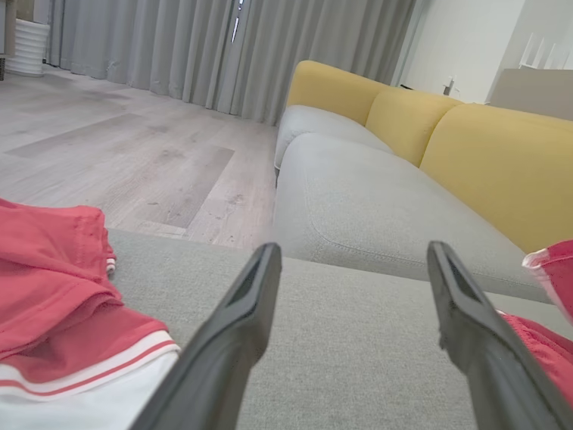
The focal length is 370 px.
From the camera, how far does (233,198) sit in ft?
5.242

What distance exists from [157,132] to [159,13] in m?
1.638

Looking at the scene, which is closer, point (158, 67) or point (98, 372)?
point (98, 372)

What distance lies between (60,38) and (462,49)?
125.55 inches

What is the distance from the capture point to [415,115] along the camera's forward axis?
70.24 inches

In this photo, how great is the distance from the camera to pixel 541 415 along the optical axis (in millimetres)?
62

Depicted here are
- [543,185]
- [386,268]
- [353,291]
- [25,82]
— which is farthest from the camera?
[25,82]

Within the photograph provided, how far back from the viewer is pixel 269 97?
139.28 inches

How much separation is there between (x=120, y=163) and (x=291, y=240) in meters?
1.221

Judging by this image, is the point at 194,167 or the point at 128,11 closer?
the point at 194,167

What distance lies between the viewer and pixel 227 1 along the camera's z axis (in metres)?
3.280

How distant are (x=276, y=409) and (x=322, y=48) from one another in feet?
11.755

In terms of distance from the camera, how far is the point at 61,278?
0.772 feet

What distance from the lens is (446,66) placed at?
2294 mm

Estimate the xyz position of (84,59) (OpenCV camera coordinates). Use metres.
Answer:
(-1.684, -1.311, 3.421)

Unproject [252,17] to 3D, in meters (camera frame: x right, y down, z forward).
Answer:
(-0.287, -1.715, 3.320)

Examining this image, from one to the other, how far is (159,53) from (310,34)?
1.320 m

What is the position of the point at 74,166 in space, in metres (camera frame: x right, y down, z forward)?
(-0.781, -0.178, 1.519)

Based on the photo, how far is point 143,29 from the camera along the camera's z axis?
3.360 m

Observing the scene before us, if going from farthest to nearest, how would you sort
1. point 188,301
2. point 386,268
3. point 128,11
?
point 128,11 → point 386,268 → point 188,301

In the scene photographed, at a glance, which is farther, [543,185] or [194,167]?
[194,167]

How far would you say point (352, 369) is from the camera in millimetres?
270

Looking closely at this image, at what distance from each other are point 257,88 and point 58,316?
11.542 ft
